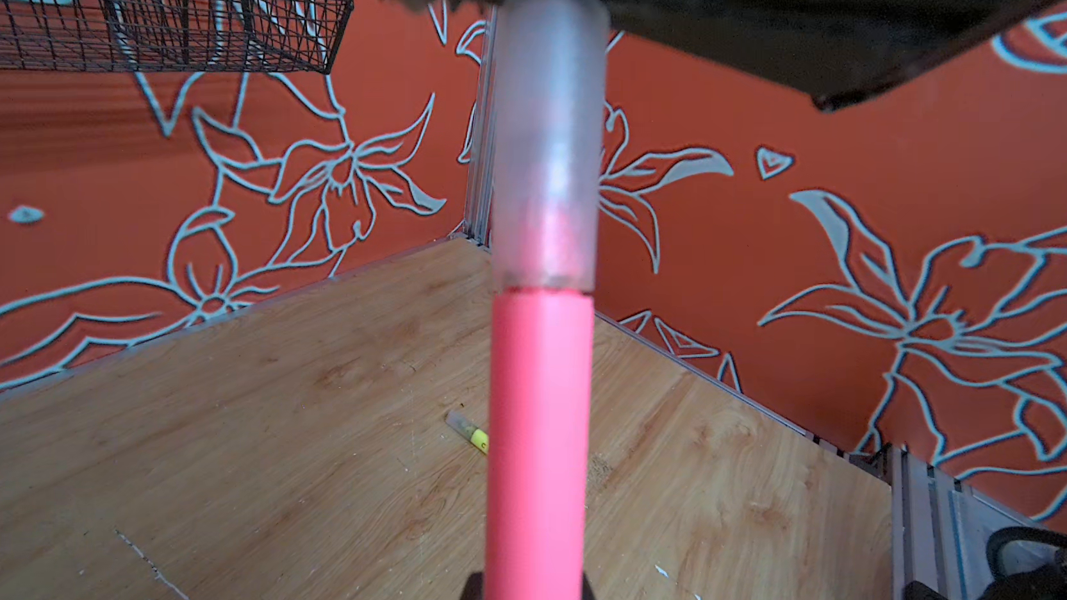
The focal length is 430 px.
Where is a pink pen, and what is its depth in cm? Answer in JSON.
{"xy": [552, 30], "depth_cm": 5.5}
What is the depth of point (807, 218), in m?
0.536
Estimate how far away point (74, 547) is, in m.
0.310
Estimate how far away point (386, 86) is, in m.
0.580
